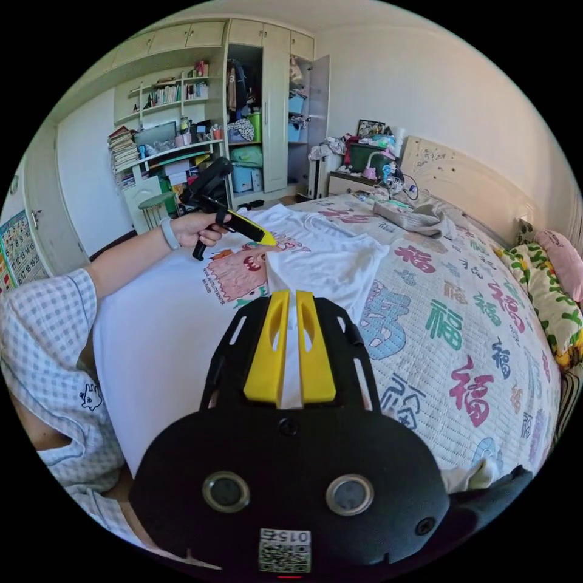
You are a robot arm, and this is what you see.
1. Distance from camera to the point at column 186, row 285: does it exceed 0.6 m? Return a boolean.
false
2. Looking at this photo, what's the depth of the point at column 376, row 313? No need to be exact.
0.30 m
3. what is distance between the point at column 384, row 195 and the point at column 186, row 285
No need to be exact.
1.55 m
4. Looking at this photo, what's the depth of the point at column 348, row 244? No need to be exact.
0.48 m
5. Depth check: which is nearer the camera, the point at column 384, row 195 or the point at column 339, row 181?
the point at column 384, row 195
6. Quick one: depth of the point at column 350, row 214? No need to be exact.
0.75 m
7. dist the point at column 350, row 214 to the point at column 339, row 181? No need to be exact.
1.34 m
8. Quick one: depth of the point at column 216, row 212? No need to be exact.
0.31 m
